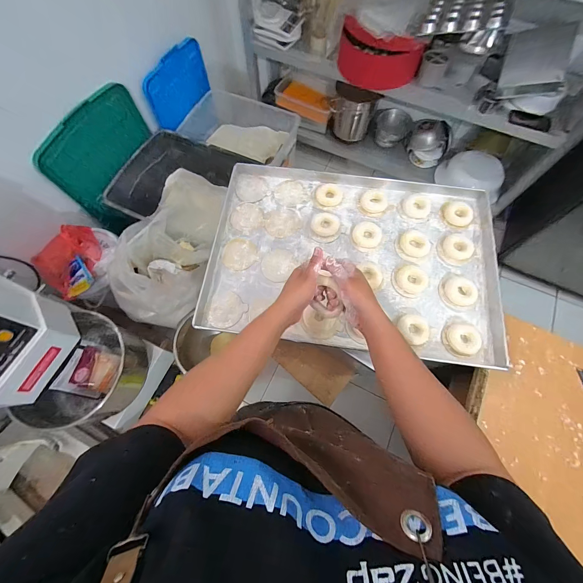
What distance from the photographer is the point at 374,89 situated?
1.27 meters

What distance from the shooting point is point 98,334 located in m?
1.05

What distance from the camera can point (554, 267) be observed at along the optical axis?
1.30 meters

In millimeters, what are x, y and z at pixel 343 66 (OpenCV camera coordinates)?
(241, -1035, 1234)

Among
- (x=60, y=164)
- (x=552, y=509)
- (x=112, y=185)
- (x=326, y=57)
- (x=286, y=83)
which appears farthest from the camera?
(x=286, y=83)

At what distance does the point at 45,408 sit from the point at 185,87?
4.856ft

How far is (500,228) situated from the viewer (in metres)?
1.42

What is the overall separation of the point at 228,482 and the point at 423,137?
1752 mm

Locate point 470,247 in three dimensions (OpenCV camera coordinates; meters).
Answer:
(0.382, -0.095, 0.576)

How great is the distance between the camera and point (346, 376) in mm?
640

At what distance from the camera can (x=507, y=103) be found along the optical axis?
1089 mm

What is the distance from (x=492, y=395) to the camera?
0.59m

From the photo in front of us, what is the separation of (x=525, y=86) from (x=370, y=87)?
1.985 feet

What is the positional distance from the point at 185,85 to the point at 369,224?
1.32 metres

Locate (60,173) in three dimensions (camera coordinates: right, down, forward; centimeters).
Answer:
(-87.6, -44.8, 102.1)

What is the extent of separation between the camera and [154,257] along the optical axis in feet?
3.27

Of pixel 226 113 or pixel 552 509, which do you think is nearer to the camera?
pixel 552 509

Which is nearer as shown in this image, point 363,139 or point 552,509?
point 552,509

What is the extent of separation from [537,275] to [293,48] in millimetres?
1659

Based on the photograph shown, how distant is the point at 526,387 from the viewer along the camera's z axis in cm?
58.9

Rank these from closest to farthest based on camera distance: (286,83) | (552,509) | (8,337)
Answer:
1. (552,509)
2. (8,337)
3. (286,83)

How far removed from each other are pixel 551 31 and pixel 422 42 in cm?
40.9

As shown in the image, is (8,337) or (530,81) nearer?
(8,337)
